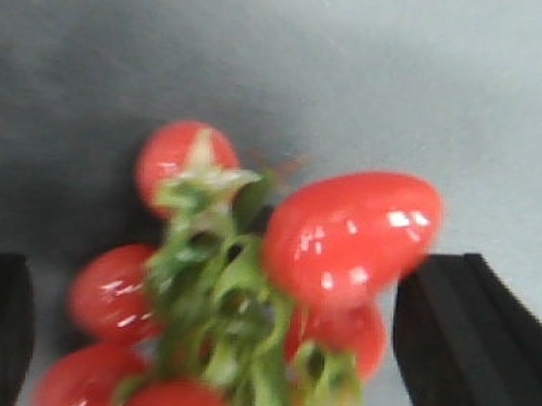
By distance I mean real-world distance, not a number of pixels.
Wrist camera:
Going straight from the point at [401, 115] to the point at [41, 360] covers 99 millimetres.
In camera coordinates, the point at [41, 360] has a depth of 162 millimetres.
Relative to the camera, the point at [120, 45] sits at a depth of 149 millimetres.
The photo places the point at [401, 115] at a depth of 161 millimetres.
